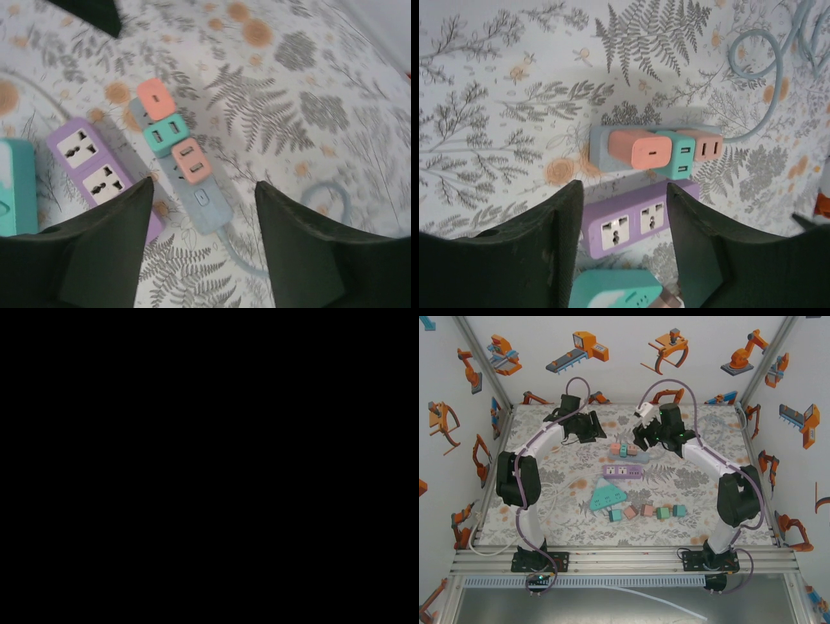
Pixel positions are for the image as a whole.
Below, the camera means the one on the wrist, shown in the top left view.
In camera coordinates, the strip at (205, 199) has a depth of 0.275 meters.
